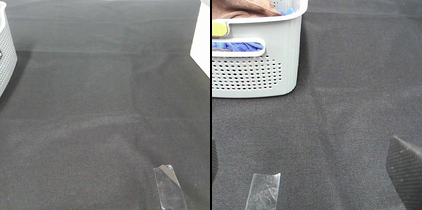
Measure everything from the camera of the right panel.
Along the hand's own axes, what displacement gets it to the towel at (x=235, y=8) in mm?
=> 137 left, 82 up and 402 forward
